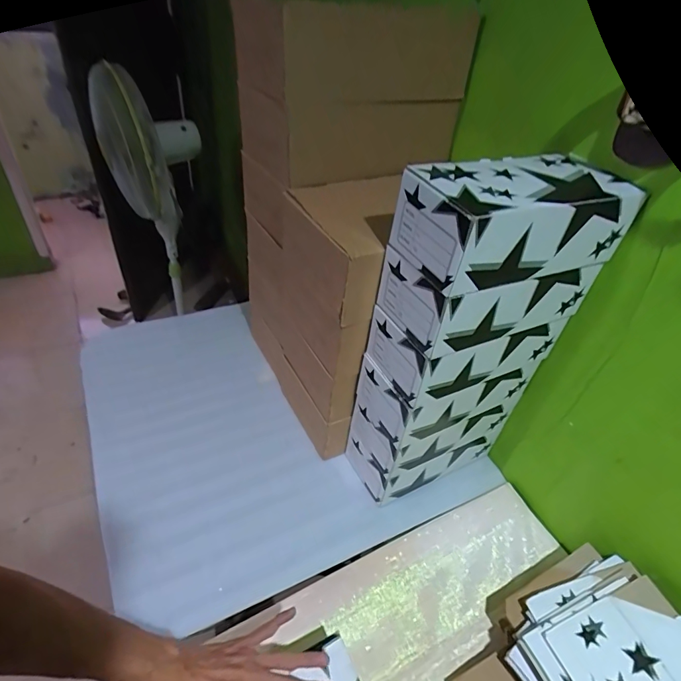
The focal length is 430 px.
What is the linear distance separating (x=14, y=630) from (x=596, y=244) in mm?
689

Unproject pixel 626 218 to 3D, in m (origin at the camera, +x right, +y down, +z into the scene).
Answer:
(0.338, -0.145, 0.512)

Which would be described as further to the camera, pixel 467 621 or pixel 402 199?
pixel 467 621

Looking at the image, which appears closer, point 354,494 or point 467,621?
point 467,621

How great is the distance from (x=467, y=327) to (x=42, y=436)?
181.4 cm

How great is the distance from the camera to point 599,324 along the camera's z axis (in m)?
0.601

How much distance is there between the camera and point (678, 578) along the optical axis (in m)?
0.594

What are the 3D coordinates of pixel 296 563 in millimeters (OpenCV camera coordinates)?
(-70, 354, 687)

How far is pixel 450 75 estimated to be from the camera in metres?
0.678

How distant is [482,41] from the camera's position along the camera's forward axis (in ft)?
2.105

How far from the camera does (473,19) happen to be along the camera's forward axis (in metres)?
0.637

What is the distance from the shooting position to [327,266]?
609 mm

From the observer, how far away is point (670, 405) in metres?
0.544

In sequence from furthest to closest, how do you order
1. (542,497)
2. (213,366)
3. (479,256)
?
1. (213,366)
2. (542,497)
3. (479,256)

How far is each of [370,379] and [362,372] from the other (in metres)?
0.032

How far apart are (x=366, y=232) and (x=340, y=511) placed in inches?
18.79

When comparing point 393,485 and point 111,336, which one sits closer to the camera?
point 393,485

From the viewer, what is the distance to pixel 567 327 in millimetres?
645

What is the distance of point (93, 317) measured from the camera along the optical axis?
2.470 meters

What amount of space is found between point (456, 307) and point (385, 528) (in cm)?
45.3

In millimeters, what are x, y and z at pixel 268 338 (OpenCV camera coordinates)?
(-158, -5, 954)

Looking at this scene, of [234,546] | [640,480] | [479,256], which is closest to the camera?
[479,256]

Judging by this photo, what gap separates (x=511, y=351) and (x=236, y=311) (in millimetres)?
745
